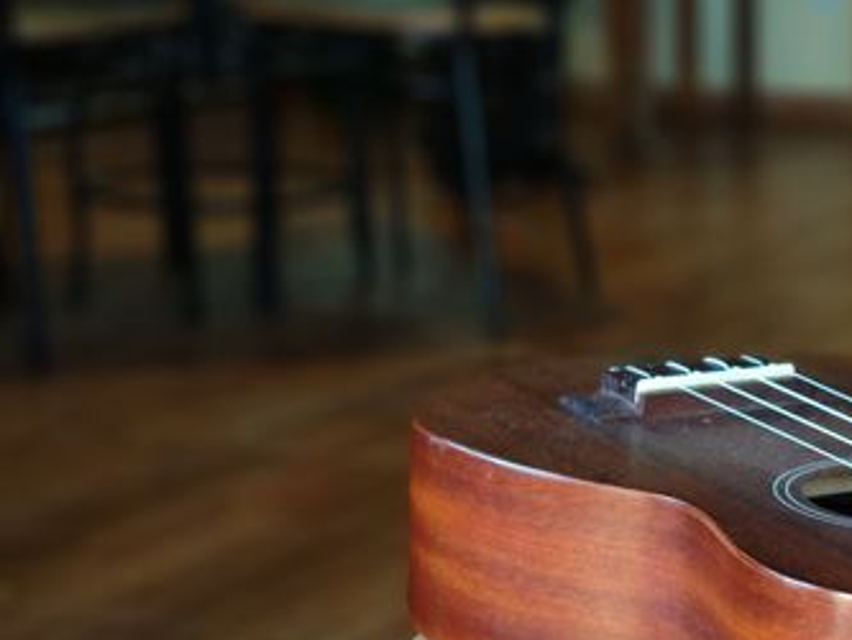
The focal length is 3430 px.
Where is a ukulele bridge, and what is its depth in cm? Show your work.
Location: (674, 385)
Opposite edges: (566, 405), (794, 364)
Size in the image = √((794 - 566)² + (405 - 364)²) = 232 px
Physical size ≈ 6.1 cm
Distance = focal length × physical size / size in the image = 3430 × 6.1 / 232 = 90.2 cm
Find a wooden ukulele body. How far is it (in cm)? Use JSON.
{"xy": [794, 608], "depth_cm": 77.5}
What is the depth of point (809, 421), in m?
0.90
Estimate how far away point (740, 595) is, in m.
0.79
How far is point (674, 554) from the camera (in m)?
0.82
